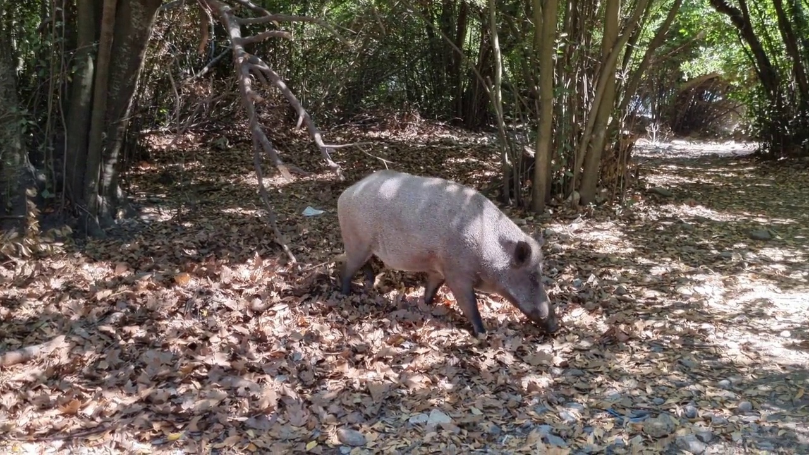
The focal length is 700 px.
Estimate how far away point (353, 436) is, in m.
4.285
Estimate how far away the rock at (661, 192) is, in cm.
1060.9
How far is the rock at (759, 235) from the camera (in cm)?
844.5
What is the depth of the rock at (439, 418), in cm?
451.2
